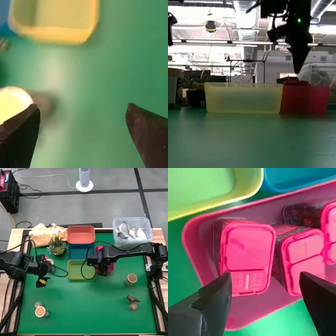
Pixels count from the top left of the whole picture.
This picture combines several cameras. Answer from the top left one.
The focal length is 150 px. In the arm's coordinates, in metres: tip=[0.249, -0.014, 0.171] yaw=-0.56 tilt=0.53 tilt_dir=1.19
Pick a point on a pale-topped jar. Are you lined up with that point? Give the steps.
Pale-topped jar: pixel (4, 106)
Going straight down, the gripper lands at: (84, 112)
Gap right in the picture ≈ -0.100 m
Gap up in the picture ≈ 0.007 m
Picture right, in the arm's axes = (cos(yaw), sin(yaw)) = (cos(-0.56), sin(-0.56)) = (0.847, -0.531)
Picture up, in the arm's axes = (-sin(yaw), cos(yaw)) = (0.531, 0.847)
Move = gap right × picture right + gap up × picture up = -0.100 × (0.847, -0.531) + 0.007 × (0.531, 0.847) = (-0.081, 0.059) m
Target = tip + move = (0.249, -0.014) + (-0.081, 0.059) = (0.168, 0.045) m
Length of the move = √((-0.081)² + 0.059²) = 0.100 m
Lined up (within 0.02 m)? 0.100 ≥ 0.02, so no
